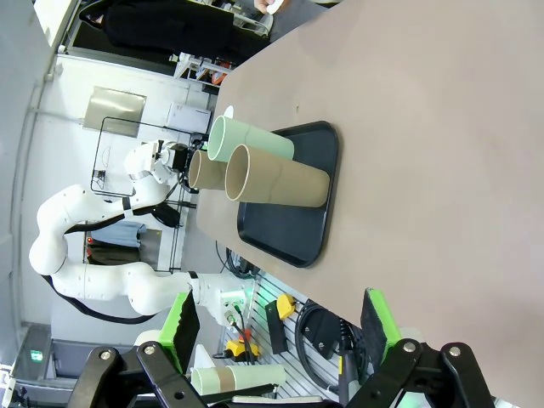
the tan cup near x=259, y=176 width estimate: 0.070 meters
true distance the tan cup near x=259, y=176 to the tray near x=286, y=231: 0.206 meters
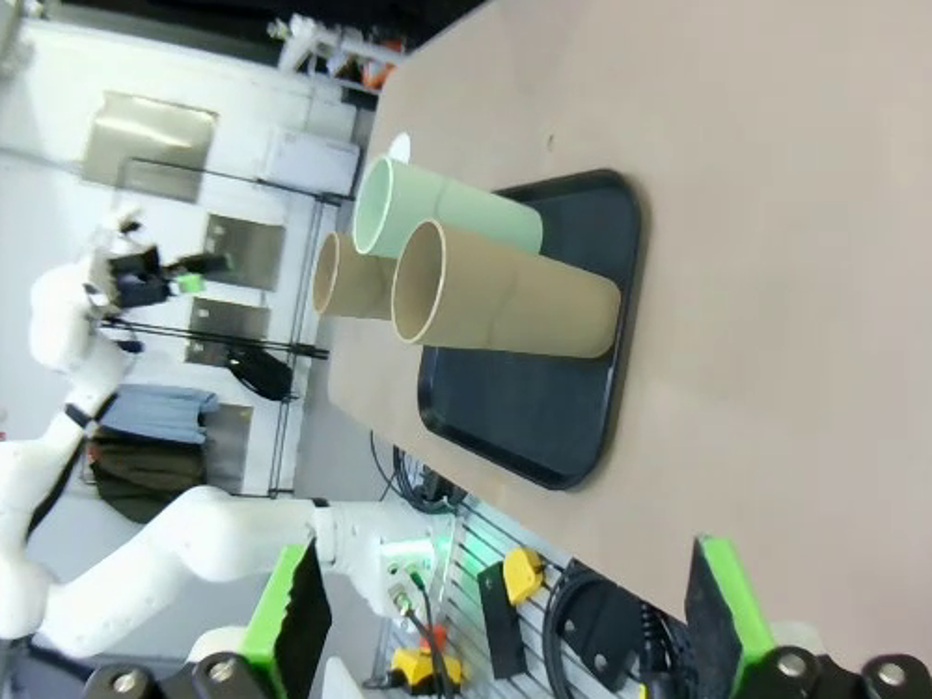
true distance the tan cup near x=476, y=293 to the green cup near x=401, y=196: 0.148 meters
